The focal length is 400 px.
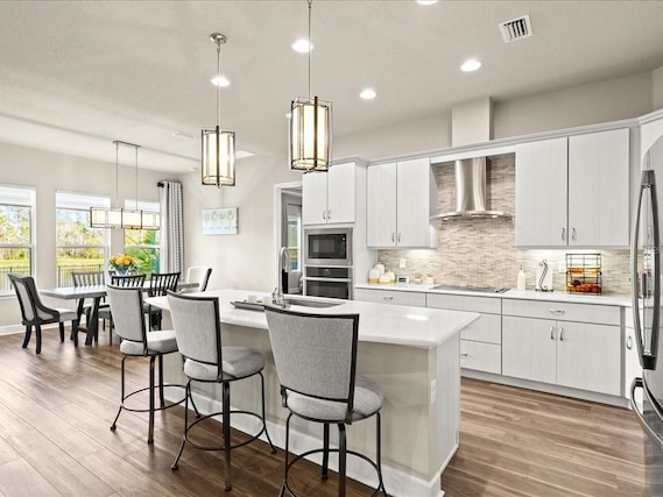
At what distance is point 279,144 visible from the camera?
6072mm

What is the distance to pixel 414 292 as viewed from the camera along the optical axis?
4321mm

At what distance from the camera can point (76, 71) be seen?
11.8 feet

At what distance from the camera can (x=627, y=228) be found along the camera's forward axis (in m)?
3.49

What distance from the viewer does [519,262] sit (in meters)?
4.30

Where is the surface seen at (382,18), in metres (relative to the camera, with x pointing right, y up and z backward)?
(0.36, 1.60, -2.80)

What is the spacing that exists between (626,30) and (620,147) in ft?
3.11

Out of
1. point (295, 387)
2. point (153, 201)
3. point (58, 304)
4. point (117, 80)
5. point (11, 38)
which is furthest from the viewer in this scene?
point (153, 201)

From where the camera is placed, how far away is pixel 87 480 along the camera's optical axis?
2.25 m

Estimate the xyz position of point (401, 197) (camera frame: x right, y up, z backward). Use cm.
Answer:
(82, 60, -473)

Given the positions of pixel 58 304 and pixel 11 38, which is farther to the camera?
pixel 58 304

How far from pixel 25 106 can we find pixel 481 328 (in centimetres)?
546

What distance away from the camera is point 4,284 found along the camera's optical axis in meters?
6.15

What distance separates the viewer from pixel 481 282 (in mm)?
4515

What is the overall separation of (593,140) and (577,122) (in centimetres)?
45

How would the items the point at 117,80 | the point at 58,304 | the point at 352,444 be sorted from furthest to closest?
the point at 58,304 > the point at 117,80 > the point at 352,444

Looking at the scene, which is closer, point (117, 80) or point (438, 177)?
point (117, 80)

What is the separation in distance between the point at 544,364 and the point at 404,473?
6.94 feet

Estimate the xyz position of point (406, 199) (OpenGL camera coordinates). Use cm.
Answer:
(86, 57, -470)

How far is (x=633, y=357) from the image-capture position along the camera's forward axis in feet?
10.4

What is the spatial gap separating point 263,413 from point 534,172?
3.27m

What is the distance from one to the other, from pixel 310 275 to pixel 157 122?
2730mm

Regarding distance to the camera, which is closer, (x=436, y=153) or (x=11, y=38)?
(x=11, y=38)
